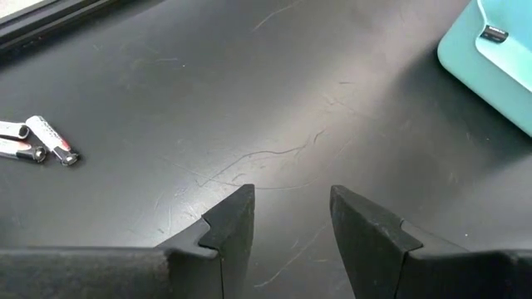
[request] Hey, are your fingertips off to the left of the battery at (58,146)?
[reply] no
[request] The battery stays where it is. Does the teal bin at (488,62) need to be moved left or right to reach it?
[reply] left
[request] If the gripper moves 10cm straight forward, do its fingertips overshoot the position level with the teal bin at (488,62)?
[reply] no
